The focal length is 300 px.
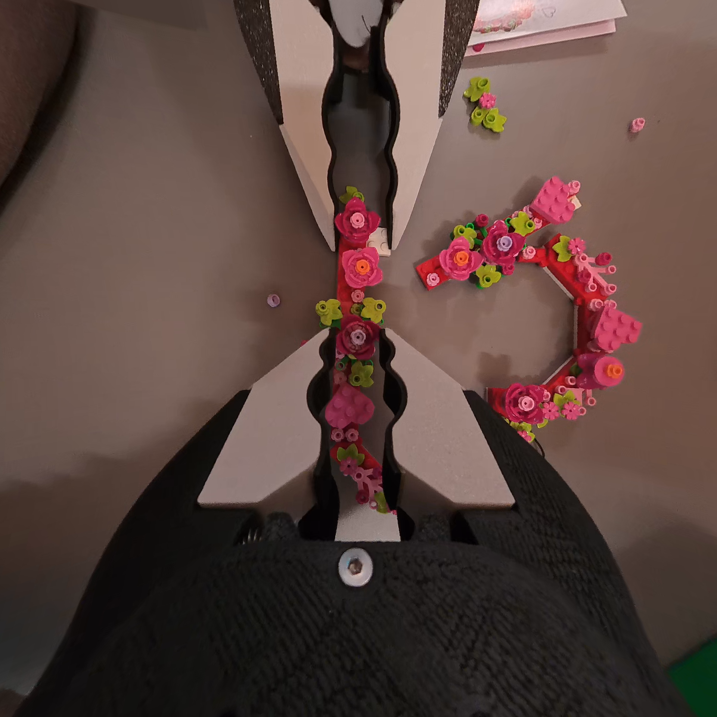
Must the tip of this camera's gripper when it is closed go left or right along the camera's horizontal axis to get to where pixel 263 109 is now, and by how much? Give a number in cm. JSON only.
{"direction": "left", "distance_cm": 6.0}

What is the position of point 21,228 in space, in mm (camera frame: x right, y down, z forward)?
(-206, -79, 184)

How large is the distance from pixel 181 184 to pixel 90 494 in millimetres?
195

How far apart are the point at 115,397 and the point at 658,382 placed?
33.4cm

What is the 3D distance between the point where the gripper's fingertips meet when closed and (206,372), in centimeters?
9.9

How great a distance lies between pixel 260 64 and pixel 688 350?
0.28 meters

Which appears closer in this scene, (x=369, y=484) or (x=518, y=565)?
(x=518, y=565)

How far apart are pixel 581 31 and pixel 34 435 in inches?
16.87

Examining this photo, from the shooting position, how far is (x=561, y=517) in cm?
6.1

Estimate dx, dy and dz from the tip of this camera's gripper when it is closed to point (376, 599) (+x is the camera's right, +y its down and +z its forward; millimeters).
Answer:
(3, 51, -107)

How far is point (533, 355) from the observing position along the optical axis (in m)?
0.19

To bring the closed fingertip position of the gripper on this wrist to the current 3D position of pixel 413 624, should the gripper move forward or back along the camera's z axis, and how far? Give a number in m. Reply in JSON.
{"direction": "back", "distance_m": 0.109}

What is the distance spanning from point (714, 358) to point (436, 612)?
26.0cm

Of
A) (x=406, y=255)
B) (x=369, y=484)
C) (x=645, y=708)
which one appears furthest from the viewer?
(x=406, y=255)

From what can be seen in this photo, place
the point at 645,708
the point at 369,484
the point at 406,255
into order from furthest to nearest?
the point at 406,255, the point at 369,484, the point at 645,708

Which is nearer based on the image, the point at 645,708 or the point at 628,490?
the point at 645,708

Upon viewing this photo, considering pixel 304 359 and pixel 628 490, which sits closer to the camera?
pixel 304 359

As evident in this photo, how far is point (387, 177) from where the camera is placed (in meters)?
0.19

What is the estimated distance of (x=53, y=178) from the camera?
7.33 inches

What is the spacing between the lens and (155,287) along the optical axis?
185 millimetres

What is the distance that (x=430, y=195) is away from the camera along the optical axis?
192mm

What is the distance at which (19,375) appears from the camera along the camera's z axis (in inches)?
7.07

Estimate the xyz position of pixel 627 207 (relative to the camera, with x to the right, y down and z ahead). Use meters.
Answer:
(0.173, -0.098, 0.194)

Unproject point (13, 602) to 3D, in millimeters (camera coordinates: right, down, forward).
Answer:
(-198, 140, 173)

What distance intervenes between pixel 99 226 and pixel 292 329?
5.31 inches

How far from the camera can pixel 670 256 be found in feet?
0.63

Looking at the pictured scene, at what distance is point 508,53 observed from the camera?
7.78 inches
